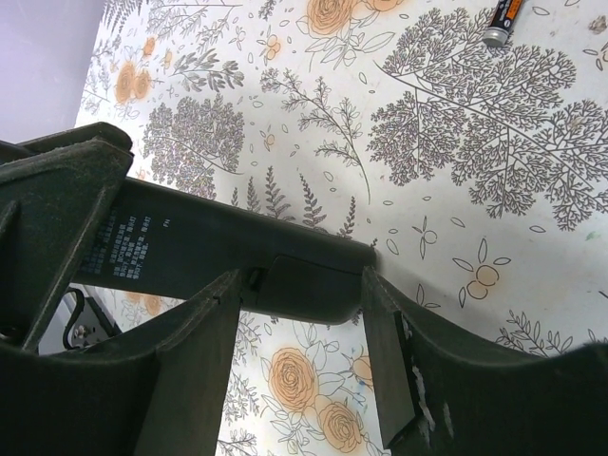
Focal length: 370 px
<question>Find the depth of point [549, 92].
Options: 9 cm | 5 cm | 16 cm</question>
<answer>16 cm</answer>
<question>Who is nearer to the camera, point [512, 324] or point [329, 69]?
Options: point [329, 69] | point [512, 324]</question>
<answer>point [512, 324]</answer>
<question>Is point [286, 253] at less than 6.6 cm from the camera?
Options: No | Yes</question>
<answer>No</answer>
